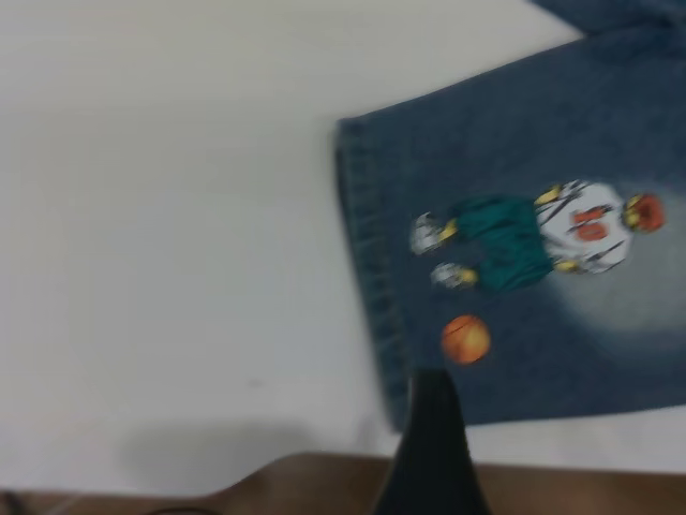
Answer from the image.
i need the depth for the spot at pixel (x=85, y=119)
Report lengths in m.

0.391 m.

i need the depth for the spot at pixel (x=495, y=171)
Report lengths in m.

0.429 m.

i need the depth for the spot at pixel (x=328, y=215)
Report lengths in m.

0.399 m.

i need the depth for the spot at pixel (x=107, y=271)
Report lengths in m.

0.364 m.

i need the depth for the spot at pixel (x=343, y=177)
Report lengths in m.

0.408 m.

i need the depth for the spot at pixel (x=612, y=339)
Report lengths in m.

0.409 m.

